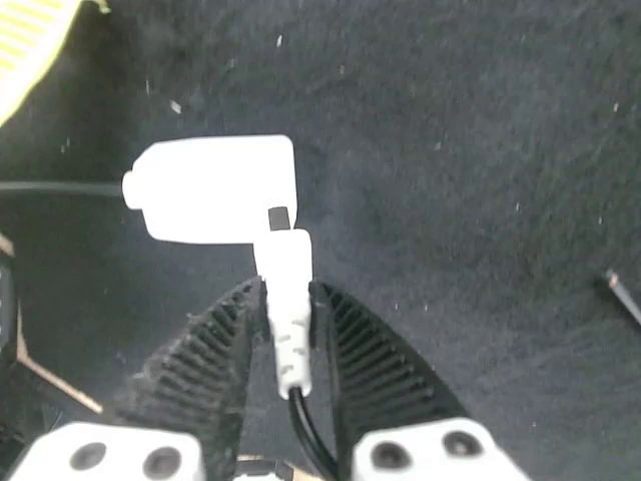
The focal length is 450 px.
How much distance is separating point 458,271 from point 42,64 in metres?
0.15

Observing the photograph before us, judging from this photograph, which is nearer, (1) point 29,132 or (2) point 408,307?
(1) point 29,132

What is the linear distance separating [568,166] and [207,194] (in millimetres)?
119

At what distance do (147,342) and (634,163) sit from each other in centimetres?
19.8

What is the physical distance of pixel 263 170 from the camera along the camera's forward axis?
0.14 meters

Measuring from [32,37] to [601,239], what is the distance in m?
0.18

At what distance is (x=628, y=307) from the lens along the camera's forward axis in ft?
0.58

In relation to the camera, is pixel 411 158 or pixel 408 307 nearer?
pixel 411 158

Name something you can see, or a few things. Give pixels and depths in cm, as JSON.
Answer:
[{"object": "small white plug", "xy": [286, 300], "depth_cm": 12.8}, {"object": "white outlet socket", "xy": [216, 189], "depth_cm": 14.6}]

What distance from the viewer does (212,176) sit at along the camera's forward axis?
0.14 meters

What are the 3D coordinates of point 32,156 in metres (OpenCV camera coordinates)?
(-0.099, -0.027, 0.160)

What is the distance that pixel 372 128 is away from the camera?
0.15 meters

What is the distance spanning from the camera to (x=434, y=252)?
6.67 inches

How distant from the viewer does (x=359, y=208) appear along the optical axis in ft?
0.53

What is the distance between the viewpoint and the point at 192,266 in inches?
7.00

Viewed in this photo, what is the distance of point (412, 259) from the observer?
17.1 centimetres

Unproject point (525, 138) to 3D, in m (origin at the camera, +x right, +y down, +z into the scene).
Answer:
(0.068, -0.031, 0.147)

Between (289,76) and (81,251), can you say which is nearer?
(289,76)
